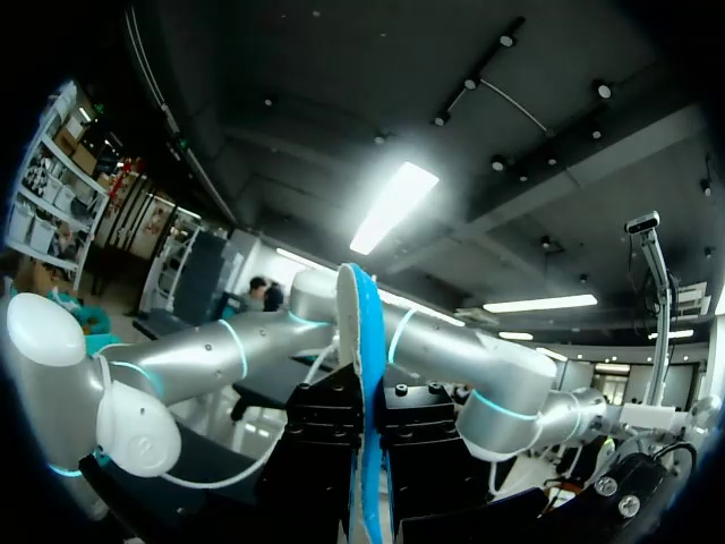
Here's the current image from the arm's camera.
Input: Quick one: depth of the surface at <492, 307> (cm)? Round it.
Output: Approximately 387 cm.
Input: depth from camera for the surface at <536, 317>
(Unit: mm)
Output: Approximately 3940 mm.
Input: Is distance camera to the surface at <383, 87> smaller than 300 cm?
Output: Yes.
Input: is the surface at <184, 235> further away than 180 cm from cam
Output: Yes.
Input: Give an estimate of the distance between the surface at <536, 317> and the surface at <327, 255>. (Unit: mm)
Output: Just about 4296 mm.
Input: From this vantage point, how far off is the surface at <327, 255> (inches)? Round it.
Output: About 167 in.
